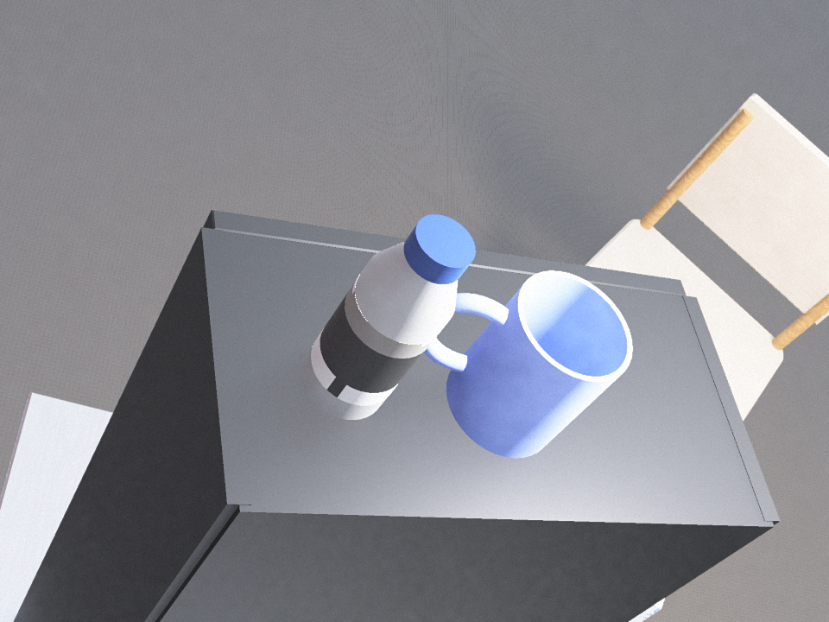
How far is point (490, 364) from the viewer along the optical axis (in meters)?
0.59

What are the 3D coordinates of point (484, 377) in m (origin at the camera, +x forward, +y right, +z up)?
(0.595, 0.036, -0.035)

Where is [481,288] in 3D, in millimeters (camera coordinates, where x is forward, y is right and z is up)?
(687, 40, 13)

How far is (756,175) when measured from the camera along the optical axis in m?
2.30

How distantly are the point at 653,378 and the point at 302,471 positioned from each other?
0.830 ft

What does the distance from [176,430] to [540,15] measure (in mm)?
3259

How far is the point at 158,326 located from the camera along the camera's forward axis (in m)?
0.68

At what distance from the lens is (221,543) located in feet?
1.83

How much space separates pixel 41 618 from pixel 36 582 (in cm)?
4.5

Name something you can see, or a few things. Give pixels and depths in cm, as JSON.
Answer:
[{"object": "mug", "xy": [516, 373], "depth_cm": 57.6}]

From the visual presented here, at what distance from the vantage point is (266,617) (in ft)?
2.15

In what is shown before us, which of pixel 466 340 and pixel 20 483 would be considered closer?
pixel 466 340

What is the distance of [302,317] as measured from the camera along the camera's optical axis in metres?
0.61

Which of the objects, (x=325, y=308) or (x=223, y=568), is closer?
(x=223, y=568)

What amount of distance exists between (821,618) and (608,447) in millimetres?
2308

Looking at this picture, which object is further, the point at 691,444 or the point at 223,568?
the point at 691,444

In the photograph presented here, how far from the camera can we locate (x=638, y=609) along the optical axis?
0.77 m

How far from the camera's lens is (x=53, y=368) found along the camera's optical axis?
220.3cm
